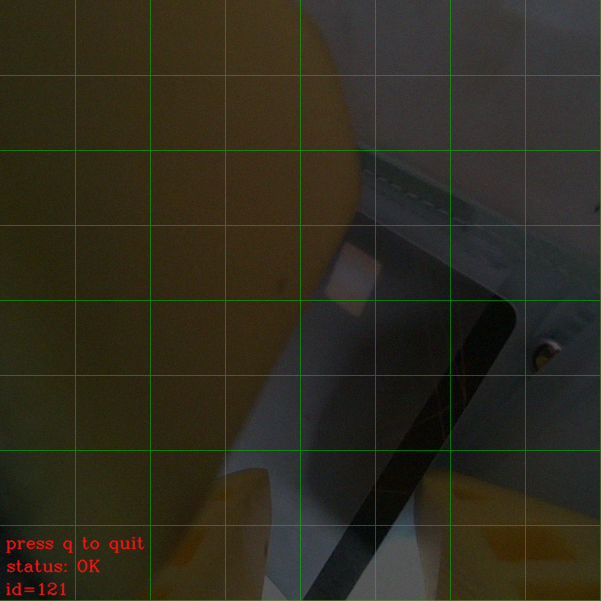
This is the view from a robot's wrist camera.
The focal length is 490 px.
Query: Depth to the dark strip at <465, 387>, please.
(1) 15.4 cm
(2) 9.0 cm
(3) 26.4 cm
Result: 2
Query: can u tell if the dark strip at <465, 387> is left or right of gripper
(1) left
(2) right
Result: 2
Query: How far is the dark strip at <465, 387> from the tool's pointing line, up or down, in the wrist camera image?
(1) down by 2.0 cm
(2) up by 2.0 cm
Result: 2
